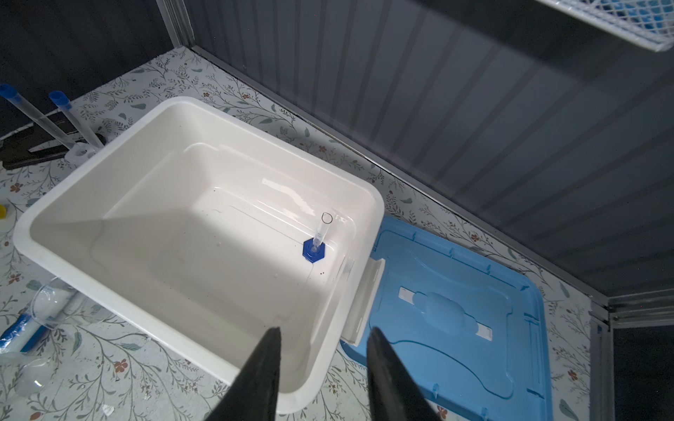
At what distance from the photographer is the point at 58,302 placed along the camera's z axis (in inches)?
12.96

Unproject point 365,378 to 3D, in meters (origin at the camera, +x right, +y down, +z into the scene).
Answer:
(0.059, 0.240, 0.349)

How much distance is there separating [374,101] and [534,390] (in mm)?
535

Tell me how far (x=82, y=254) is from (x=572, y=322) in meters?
0.764

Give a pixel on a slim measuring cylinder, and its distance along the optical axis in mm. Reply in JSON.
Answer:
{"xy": [318, 235], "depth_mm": 361}

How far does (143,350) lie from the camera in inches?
13.13

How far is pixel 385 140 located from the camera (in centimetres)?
54.1

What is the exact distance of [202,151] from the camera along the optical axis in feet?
1.270

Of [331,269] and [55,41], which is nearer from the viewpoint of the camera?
[331,269]

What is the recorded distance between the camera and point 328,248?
1.412 ft

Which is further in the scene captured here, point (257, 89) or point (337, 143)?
point (257, 89)

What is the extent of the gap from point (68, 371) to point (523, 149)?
73.8cm

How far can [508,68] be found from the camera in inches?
13.19

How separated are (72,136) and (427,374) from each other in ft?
2.392

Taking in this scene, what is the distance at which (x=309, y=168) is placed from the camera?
0.317 metres

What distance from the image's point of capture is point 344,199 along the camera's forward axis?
12.99 inches

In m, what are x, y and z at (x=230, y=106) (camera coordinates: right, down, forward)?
(-0.228, -0.222, 0.568)

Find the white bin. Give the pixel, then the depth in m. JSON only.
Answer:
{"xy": [111, 149], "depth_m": 0.277}

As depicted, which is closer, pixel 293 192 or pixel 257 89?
pixel 293 192
